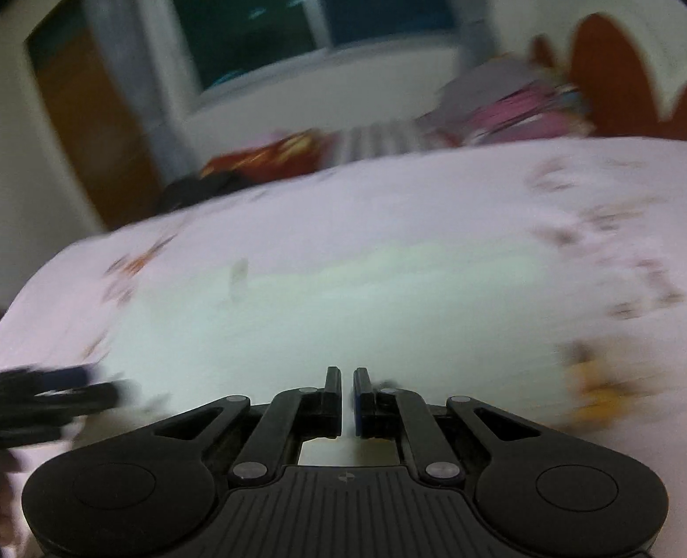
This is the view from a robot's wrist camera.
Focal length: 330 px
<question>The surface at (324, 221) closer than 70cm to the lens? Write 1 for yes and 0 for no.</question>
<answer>1</answer>
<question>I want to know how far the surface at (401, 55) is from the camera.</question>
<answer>145.4cm</answer>
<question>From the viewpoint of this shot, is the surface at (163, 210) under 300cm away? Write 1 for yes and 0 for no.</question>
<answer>1</answer>
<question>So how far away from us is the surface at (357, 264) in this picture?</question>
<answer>28.8cm</answer>
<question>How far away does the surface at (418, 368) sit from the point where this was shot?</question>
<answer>19.4cm</answer>
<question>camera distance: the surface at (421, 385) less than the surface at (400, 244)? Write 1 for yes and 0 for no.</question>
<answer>1</answer>
